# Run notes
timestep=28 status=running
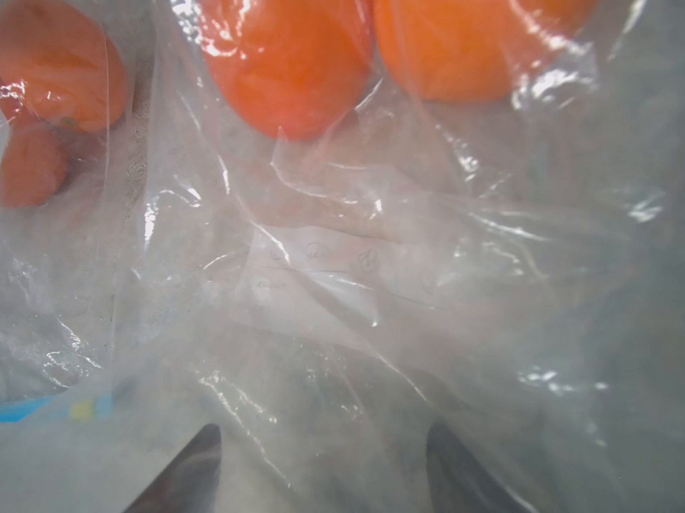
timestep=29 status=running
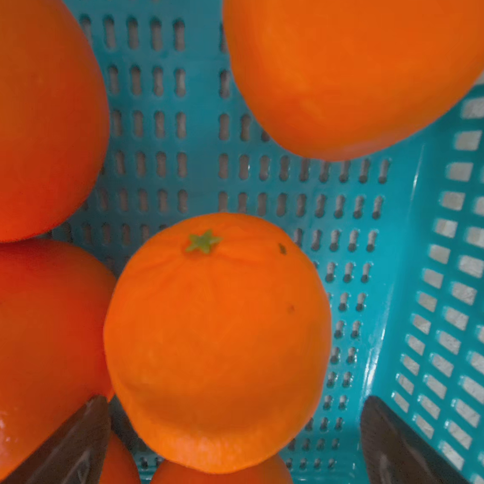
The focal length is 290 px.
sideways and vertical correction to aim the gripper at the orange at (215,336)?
Move the gripper 6 millimetres to the left and 32 millimetres up.
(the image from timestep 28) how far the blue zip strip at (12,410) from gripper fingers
Looks like 236 millimetres.
